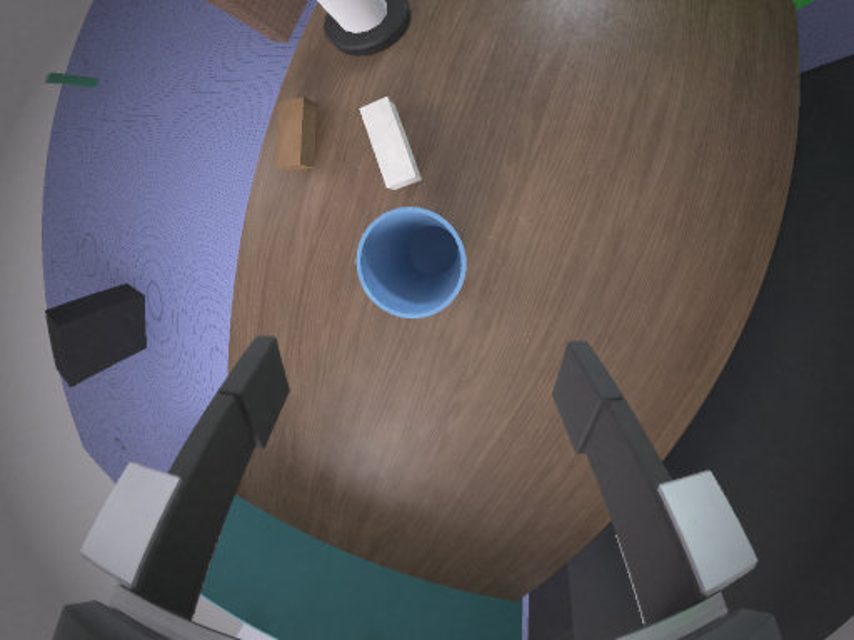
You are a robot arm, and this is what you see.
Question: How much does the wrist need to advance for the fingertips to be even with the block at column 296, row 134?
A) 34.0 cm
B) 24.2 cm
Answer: B

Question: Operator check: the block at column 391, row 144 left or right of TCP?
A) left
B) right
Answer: A

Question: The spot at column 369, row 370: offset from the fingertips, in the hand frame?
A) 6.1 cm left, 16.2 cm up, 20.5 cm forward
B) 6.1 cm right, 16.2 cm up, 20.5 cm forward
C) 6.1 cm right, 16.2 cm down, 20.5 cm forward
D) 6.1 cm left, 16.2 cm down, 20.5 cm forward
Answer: D

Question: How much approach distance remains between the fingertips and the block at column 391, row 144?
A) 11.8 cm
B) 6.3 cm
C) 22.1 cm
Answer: C

